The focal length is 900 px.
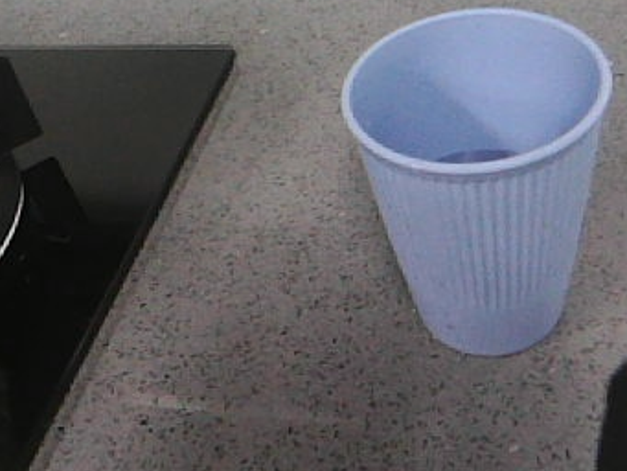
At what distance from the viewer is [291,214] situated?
0.412 meters

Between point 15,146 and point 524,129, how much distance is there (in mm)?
264

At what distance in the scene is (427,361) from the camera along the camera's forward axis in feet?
1.123

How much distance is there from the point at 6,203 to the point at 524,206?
26.8 cm

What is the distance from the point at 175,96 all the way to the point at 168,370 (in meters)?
0.174

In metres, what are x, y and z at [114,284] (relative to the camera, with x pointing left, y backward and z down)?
(0.086, -0.392, 0.021)

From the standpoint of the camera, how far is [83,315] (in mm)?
381

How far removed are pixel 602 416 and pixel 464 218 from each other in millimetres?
98

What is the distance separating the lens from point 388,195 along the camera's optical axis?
28.2 centimetres

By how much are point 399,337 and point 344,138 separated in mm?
126

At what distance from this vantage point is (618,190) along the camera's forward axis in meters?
0.387

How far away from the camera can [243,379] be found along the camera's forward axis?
0.352 metres

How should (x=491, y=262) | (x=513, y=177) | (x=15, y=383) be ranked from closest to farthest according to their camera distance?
(x=513, y=177)
(x=491, y=262)
(x=15, y=383)

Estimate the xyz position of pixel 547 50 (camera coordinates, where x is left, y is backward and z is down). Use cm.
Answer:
(-7.7, -29.7, -6.1)

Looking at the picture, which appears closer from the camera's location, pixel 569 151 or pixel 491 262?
pixel 569 151

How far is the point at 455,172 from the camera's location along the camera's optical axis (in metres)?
0.253

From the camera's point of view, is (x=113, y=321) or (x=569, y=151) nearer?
(x=569, y=151)

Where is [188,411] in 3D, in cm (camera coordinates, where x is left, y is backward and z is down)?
(4.7, -34.6, 6.6)

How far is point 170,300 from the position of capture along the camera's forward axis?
1.270 feet

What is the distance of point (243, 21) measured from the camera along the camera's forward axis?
0.530 m

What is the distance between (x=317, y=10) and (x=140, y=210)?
17.9cm

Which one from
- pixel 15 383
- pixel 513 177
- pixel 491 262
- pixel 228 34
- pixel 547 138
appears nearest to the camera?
pixel 513 177

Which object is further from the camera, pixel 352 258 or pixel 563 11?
pixel 563 11
